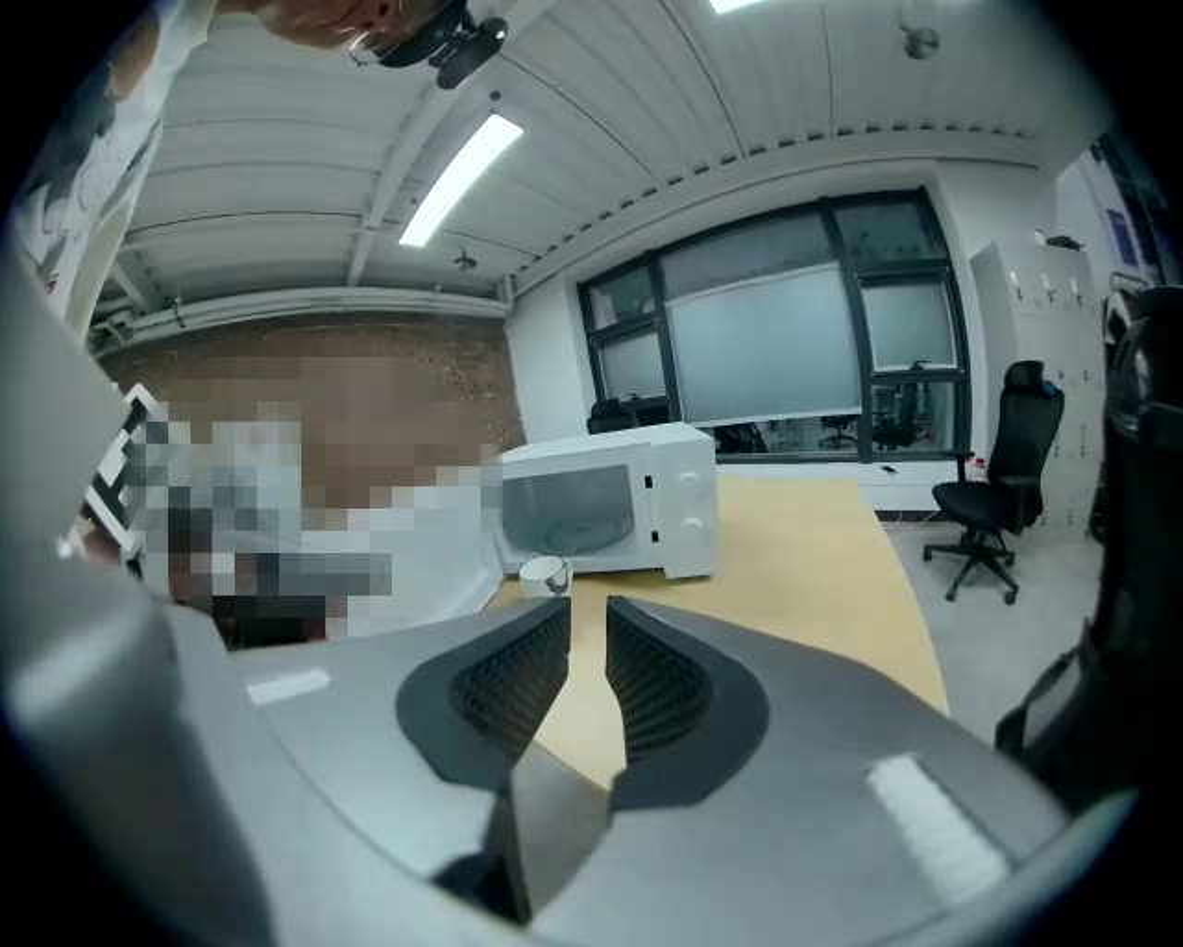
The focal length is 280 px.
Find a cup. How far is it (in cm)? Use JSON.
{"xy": [548, 578], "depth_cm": 40.3}
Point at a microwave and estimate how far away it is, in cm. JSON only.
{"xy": [621, 502], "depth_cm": 73.8}
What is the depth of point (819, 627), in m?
0.288
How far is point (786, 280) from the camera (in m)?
1.865
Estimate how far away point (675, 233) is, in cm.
216.3
